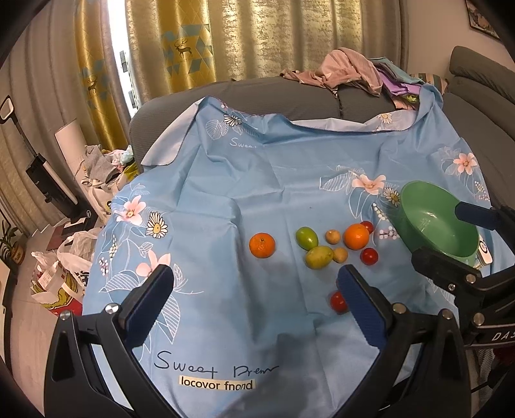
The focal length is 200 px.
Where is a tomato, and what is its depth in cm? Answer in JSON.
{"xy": [369, 256], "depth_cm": 27.8}
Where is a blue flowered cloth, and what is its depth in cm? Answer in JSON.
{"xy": [247, 335], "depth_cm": 20.4}
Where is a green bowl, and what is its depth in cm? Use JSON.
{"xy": [424, 219], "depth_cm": 32.3}
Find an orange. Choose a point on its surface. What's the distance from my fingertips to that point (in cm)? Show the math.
Where the fingertips would meet: pixel (257, 261), depth ~ 13.1 cm
Orange: pixel (261, 244), depth ~ 30.5 cm
Ahead = object depth - fingertip depth = 30.5 - 13.1 = 17.4 cm
Right of the fingertips ~ 0.6 cm
Down from the fingertips ~ 1.9 cm
Straight-line distance = sqrt(ahead**2 + right**2 + down**2) = sqrt(17.4**2 + 0.6**2 + 1.9**2) = 17.5 cm
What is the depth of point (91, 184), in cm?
49.9
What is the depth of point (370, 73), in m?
0.50
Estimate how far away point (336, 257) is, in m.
0.29
